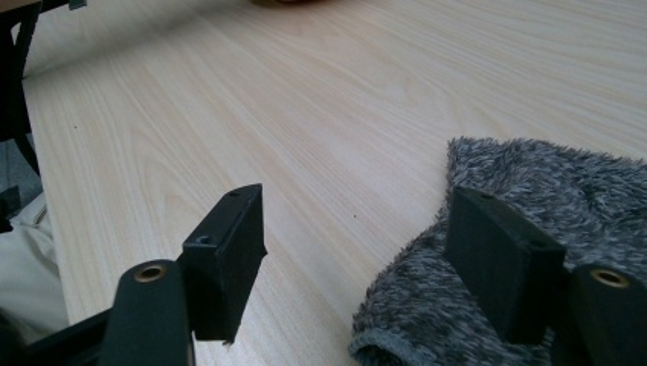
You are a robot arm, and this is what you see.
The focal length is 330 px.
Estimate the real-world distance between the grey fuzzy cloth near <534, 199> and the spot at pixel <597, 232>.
Just about 2.5 centimetres.
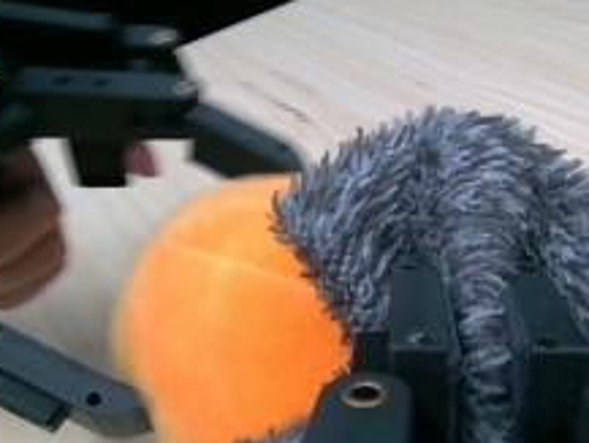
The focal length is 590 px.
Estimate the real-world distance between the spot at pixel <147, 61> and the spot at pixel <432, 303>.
Just about 15.3 centimetres.
